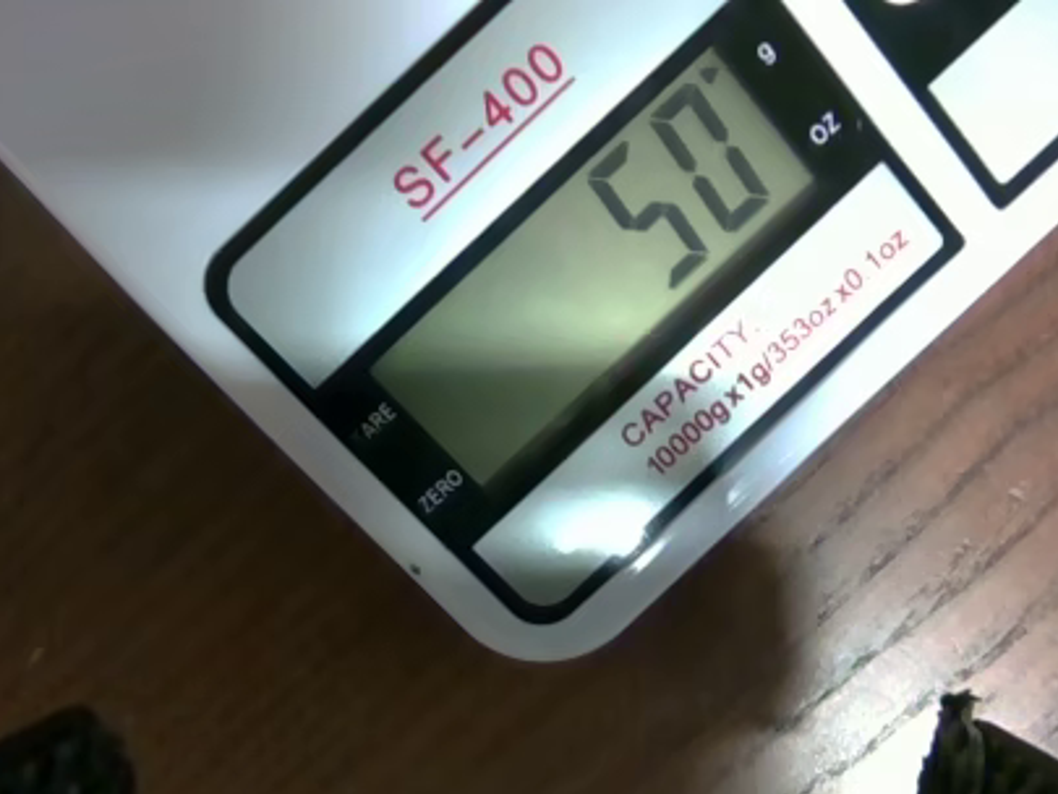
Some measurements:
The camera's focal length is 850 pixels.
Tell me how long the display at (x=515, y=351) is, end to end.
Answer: 2.0 in
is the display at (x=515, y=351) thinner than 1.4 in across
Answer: yep
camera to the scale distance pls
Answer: 3.7 in
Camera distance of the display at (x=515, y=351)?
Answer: 3.7 in
